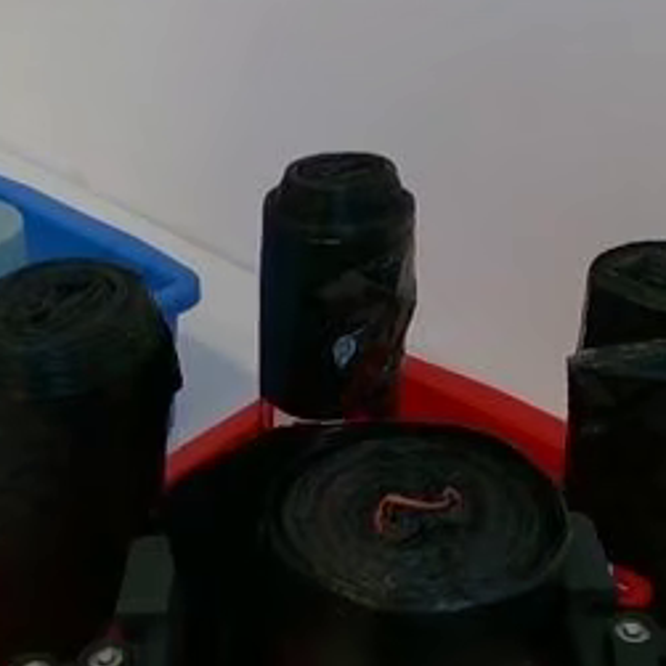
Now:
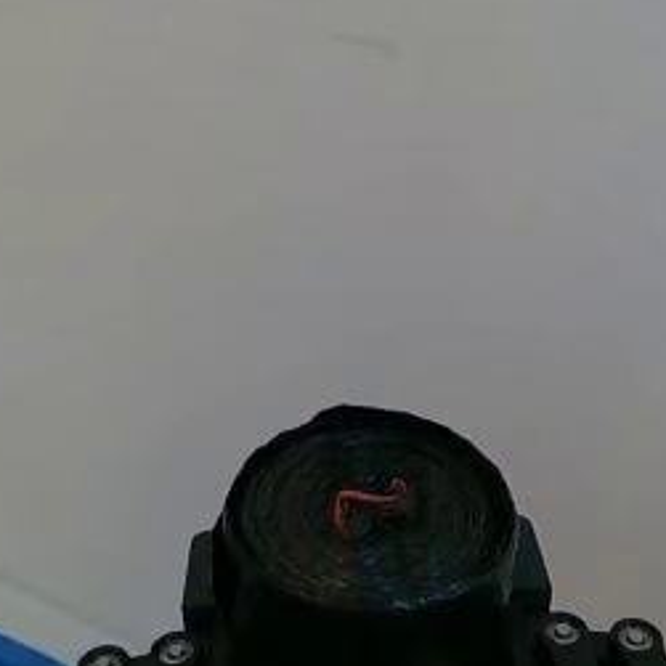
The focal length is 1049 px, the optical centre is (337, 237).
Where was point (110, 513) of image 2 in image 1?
[203, 117]
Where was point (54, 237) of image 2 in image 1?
out of view
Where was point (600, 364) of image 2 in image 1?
out of view
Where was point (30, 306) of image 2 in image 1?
out of view
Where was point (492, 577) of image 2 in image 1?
on the gripper
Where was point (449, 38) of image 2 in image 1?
out of view
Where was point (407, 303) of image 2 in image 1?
out of view
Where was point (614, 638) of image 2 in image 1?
on the gripper
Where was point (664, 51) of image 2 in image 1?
out of view
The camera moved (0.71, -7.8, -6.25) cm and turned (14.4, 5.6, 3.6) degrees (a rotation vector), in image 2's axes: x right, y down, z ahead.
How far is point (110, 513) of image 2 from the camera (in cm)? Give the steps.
Match in image 1: (203, 117)
Lens distortion: small
With the camera's turn undone = (203, 117) rotated by (-14.4, -5.6, -3.6) degrees = (97, 395)
Shift in y = 395 - 513 = -118 px
Pixels from centre = 395 - 237 = 158 px
Depth = (focal length · move down - pixels from centre · move ahead) / shift = (1049 · (-7.8) - 158 · (-6.25)) / (-118) = (-8182.2 - (-987.5)) / (-118) = -7194.7 / (-118) = 61.0 cm
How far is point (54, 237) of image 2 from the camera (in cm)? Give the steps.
Match in image 1: out of view, so can't triangulate
Depth by eye ≈ 59.0 cm
